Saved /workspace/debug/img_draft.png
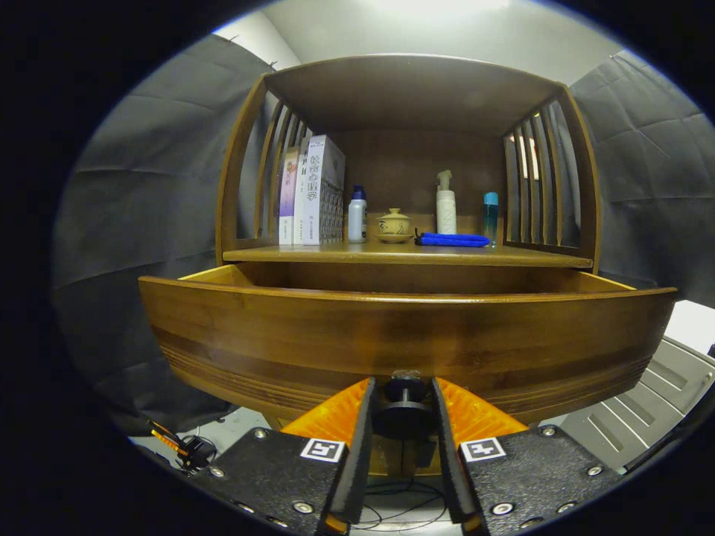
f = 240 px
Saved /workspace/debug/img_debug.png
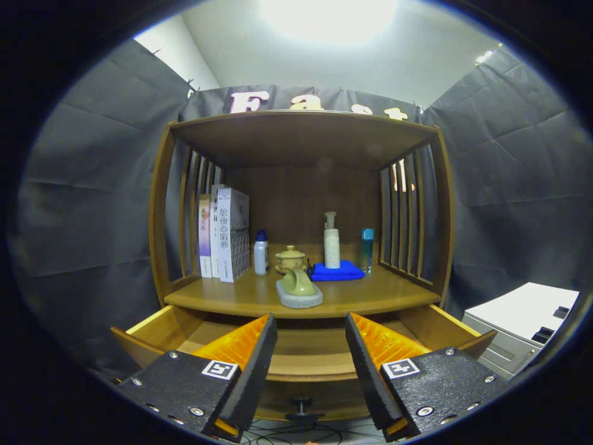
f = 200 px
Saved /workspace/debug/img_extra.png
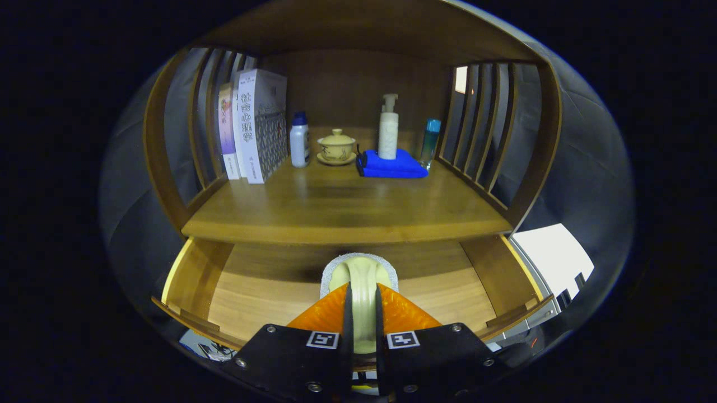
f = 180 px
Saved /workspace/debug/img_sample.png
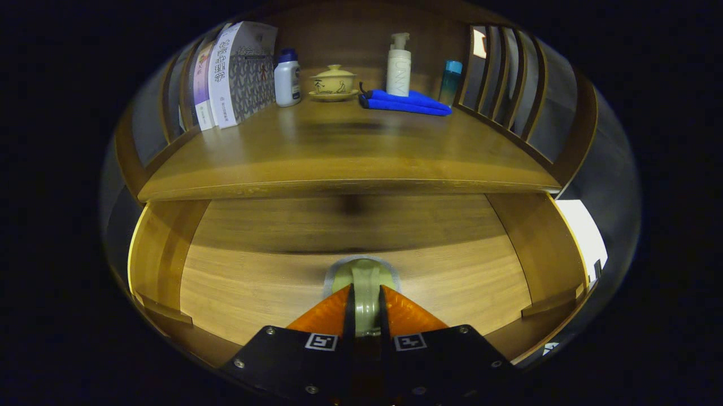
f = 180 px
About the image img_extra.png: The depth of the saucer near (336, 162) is 37.3 centimetres.
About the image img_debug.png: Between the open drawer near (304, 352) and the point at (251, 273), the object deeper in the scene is the point at (251, 273).
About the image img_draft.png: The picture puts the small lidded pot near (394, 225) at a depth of 49.3 centimetres.
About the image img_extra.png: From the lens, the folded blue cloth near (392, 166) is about 35.8 centimetres away.
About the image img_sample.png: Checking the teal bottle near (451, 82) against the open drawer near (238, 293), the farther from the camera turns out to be the teal bottle.
